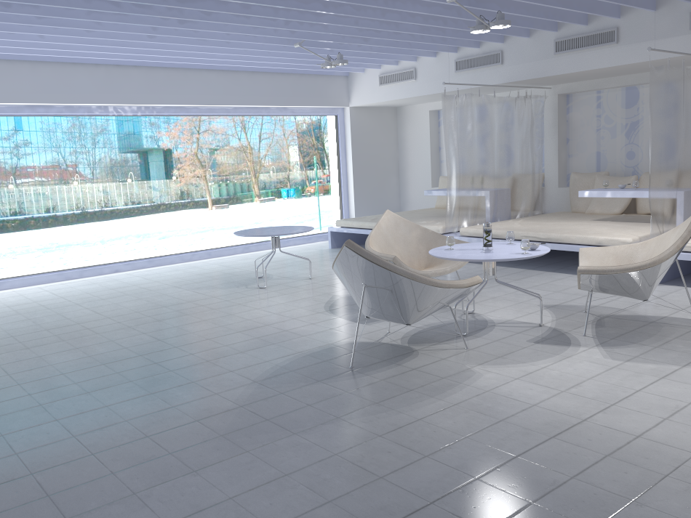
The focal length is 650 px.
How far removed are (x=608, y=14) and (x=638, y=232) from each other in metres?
2.17

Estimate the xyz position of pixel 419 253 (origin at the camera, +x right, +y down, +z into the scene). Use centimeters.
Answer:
(64, -4, 558)

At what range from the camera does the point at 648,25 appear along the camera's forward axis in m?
6.27

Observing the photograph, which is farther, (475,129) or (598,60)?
(475,129)

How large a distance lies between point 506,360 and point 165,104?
576 cm

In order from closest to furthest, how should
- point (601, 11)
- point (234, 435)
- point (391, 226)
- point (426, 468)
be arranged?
1. point (426, 468)
2. point (234, 435)
3. point (391, 226)
4. point (601, 11)

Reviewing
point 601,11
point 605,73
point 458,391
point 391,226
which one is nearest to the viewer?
point 458,391

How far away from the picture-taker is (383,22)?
632 cm

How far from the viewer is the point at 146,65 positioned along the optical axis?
7675 mm

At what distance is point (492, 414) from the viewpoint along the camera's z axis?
3.03 meters

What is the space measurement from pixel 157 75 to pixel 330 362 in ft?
17.4

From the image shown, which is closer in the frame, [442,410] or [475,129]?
[442,410]

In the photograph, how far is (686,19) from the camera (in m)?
6.00

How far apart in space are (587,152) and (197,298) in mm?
5244

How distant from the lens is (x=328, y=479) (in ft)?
8.15

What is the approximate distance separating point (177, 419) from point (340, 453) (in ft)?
3.02

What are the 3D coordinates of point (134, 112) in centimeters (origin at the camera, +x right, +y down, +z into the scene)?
(-257, -178, 780)

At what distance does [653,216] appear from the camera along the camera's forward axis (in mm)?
5532

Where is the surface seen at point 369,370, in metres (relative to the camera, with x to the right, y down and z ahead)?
(0.14, 0.64, 3.74)

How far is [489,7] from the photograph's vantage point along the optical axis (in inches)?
225

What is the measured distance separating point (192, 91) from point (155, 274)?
2405 mm

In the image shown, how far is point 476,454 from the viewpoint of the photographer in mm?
2635

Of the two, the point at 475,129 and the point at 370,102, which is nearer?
the point at 475,129
